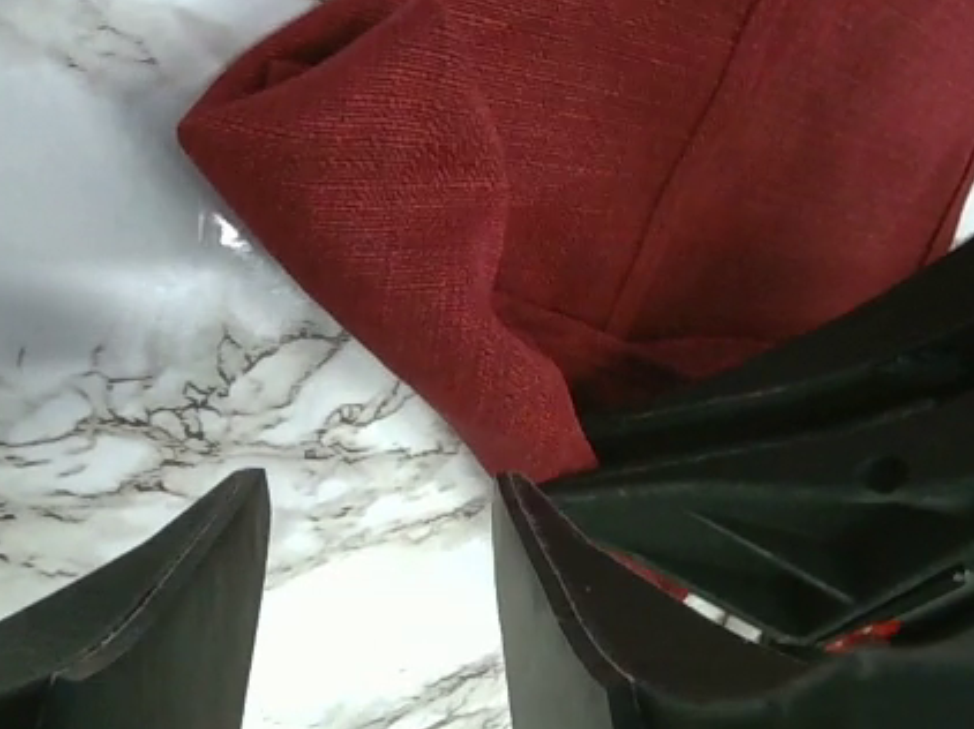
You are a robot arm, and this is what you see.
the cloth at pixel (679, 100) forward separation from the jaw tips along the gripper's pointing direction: 103 millimeters
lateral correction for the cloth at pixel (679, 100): Right
